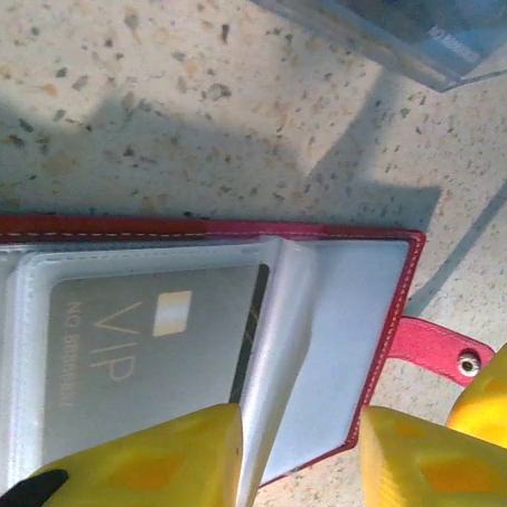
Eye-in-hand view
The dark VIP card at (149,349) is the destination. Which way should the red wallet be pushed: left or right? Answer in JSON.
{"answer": "left"}
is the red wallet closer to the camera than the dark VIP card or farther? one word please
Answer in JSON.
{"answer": "farther"}
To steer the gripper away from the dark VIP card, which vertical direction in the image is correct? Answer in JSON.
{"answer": "down"}
